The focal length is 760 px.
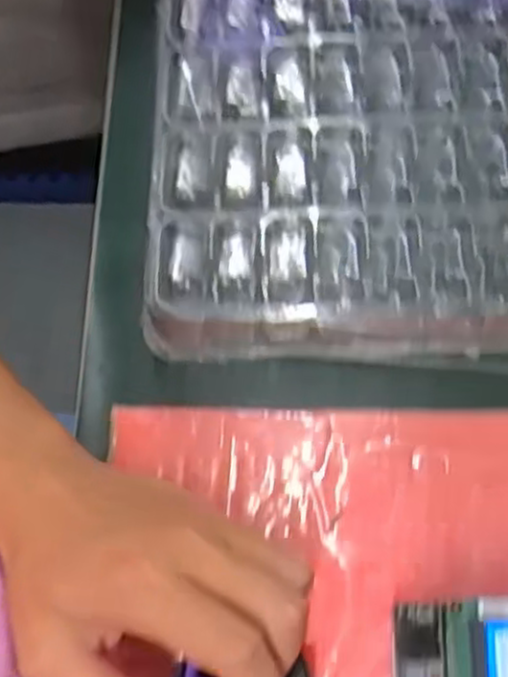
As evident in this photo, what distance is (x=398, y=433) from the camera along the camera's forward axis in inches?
14.35

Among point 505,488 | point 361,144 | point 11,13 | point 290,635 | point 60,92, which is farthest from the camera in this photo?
point 60,92

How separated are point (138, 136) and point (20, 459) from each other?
1.021 feet

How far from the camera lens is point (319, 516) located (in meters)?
0.353

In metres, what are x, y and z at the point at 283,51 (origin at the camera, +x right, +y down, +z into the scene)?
(0.016, -0.143, 0.404)

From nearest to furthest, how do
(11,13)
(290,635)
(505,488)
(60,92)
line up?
(290,635) → (505,488) → (11,13) → (60,92)

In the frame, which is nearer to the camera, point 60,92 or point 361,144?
point 361,144

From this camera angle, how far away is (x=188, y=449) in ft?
1.222

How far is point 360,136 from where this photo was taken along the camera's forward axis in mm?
399

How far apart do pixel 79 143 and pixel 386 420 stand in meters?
0.984

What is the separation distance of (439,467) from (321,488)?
58 millimetres

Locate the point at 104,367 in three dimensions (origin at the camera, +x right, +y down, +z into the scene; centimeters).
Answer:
(-7.7, 1.6, 40.4)

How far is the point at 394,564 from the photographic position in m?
0.340

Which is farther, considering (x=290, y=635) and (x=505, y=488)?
(x=505, y=488)

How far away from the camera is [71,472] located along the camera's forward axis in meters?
0.340

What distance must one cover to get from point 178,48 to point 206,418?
0.186 metres

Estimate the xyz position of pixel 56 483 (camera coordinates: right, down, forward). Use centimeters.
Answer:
(-8.5, 6.3, 32.9)

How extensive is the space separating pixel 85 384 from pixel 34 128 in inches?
35.17

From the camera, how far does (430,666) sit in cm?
29.5

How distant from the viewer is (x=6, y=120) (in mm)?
1176

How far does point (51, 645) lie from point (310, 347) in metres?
0.179

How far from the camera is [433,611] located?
1.025 ft

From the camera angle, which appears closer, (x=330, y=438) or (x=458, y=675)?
(x=458, y=675)
